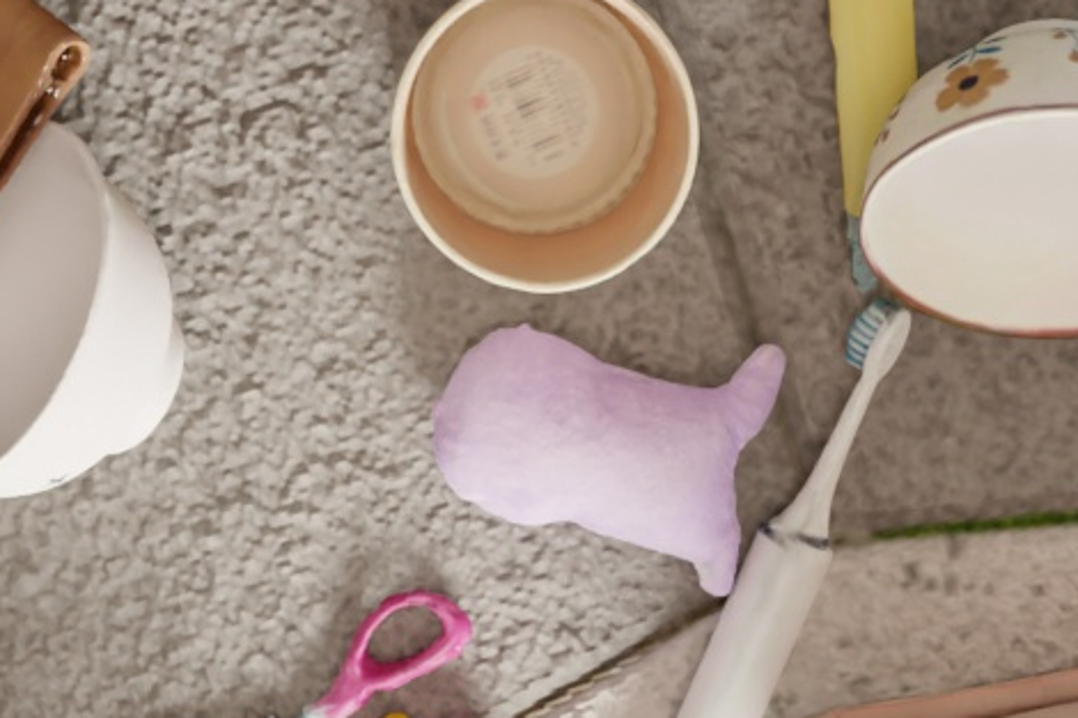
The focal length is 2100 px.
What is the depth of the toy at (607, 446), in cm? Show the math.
Edge pixels: (430, 419), (737, 493)
Actual span ≈ 9.9 cm
Span in pixels = √((737 − 430)² + (493 − 419)²) = 316 px
Distance from the camera = focal length × actual span ÷ span in pixels = 2100 × 9.9 ÷ 316 = 65.8 cm
